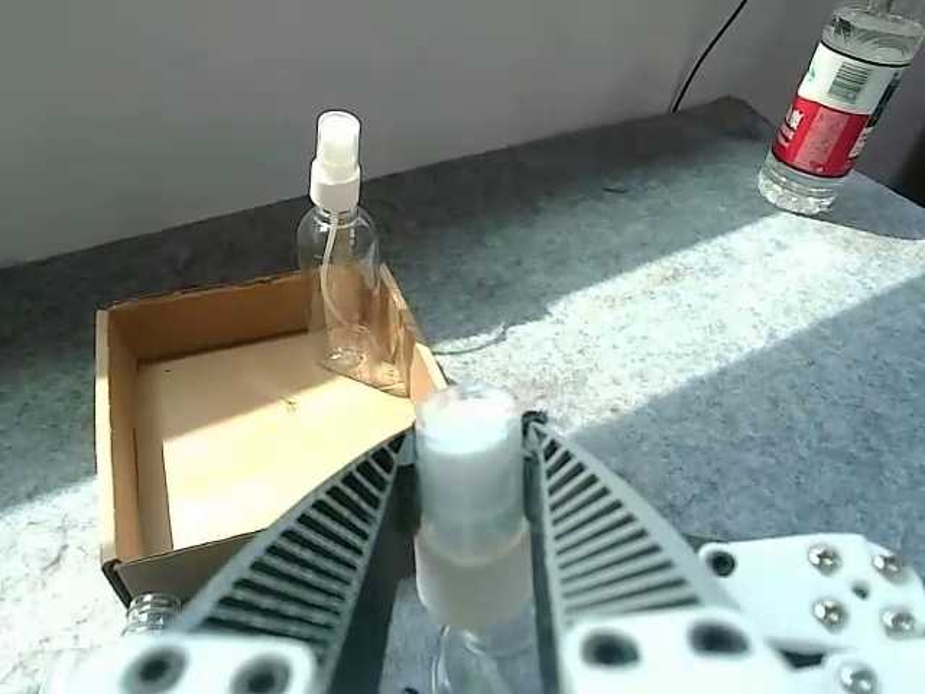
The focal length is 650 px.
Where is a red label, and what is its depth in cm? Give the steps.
Position in the image: (821, 138)
Edges: (809, 172), (828, 107)
Span in the image = sqrt((828 - 809)^2 + (172 - 107)^2) = 68 px
Real span ≈ 5.0 cm
Distance from the camera = focal length * real span / span in the image = 650 * 5.0 / 68 = 47.8 cm
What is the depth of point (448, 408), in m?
0.127
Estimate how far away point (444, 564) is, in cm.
12.9
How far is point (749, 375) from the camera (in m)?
0.402
